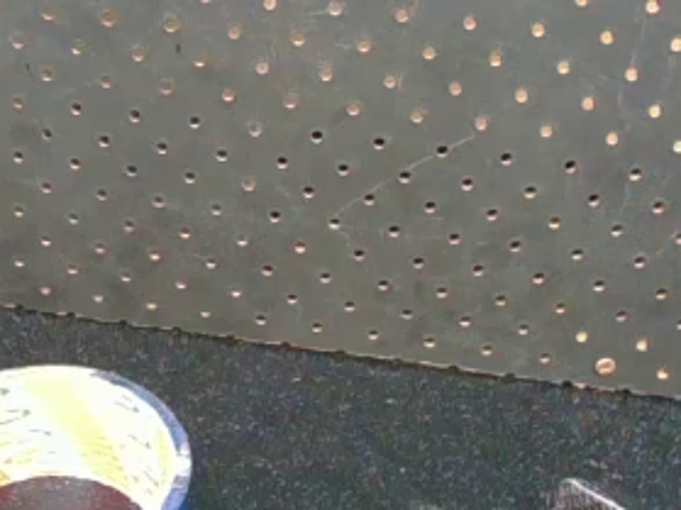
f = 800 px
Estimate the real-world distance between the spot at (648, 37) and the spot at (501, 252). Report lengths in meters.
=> 0.10
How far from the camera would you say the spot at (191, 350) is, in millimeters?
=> 361
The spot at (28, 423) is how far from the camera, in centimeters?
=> 26
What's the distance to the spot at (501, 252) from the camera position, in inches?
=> 14
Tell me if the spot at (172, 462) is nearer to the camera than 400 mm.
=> Yes.
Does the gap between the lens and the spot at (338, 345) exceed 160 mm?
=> Yes.
